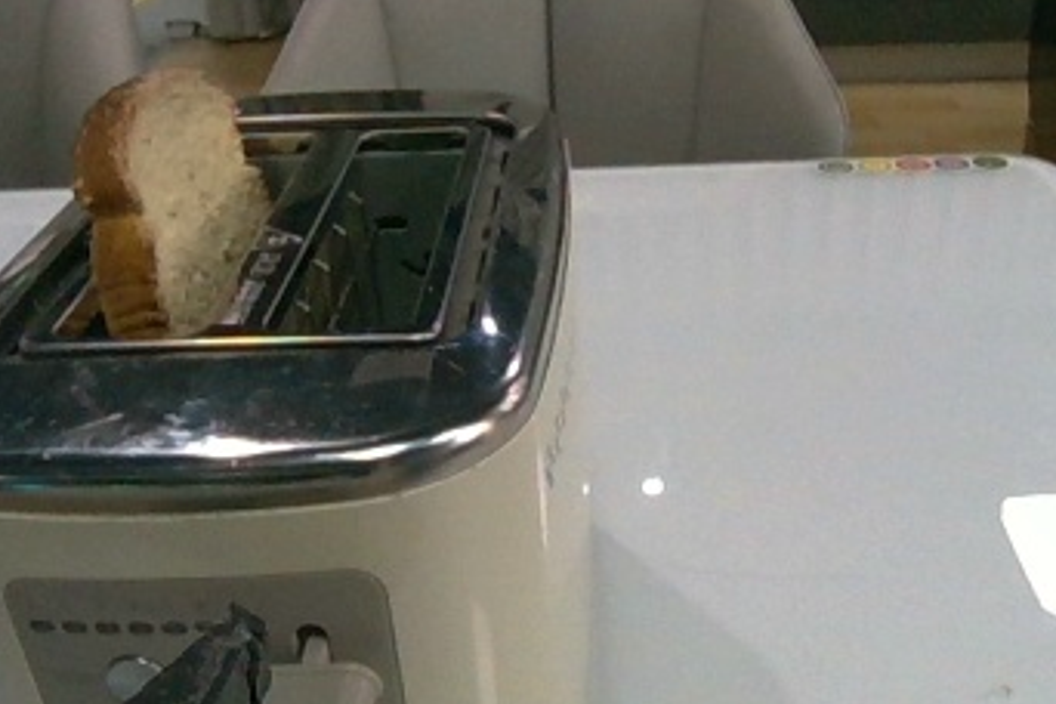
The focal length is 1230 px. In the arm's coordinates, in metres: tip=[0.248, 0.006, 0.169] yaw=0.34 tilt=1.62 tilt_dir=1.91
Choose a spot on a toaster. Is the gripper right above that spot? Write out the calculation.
Toaster: pixel (251, 492)
Spot straight below the gripper: below the picture
Error right in the picture ~ -0.086 m
Error up in the picture ~ 0.131 m
Picture right, in the arm's axes = (cos(yaw), sin(yaw)) = (cos(0.34), sin(0.34)) = (0.943, 0.333)
Picture up, in the arm's axes = (-sin(yaw), cos(yaw)) = (-0.333, 0.943)
Move = error right * picture right + error up * picture up = -0.086 * (0.943, 0.333) + 0.131 * (-0.333, 0.943) = (-0.125, 0.095) m
Goal = tip + move = (0.248, 0.006) + (-0.125, 0.095) = (0.123, 0.101) m
Distance to move = sqrt((-0.125)**2 + 0.095**2) = 0.157 m
Lined up (within 0.02 m)? 0.157 >= 0.02, so no
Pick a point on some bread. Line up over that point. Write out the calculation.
Bread: pixel (171, 199)
Spot straight below the gripper: below the picture
Error right in the picture ~ -0.137 m
Error up in the picture ~ 0.247 m
Picture right, in the arm's axes = (cos(yaw), sin(yaw)) = (cos(0.34), sin(0.34)) = (0.943, 0.333)
Picture up, in the arm's axes = (-sin(yaw), cos(yaw)) = (-0.333, 0.943)
Move = error right * picture right + error up * picture up = -0.137 * (0.943, 0.333) + 0.247 * (-0.333, 0.943) = (-0.211, 0.187) m
Goal = tip + move = (0.248, 0.006) + (-0.211, 0.187) = (0.037, 0.193) m
Distance to move = sqrt((-0.211)**2 + 0.187**2) = 0.282 m
Lined up to begin with (within 0.02 m)? 0.282 >= 0.02, so no
